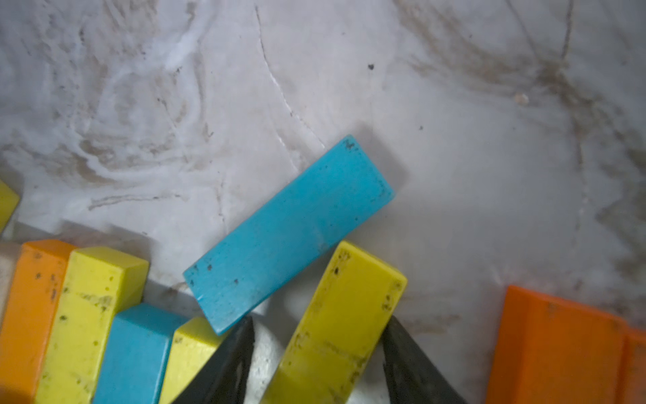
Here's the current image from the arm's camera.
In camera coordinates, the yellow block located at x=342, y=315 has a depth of 8.3 cm.
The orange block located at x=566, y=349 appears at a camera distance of 7.7 cm.
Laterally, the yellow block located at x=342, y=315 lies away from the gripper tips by 0.8 cm to the right.
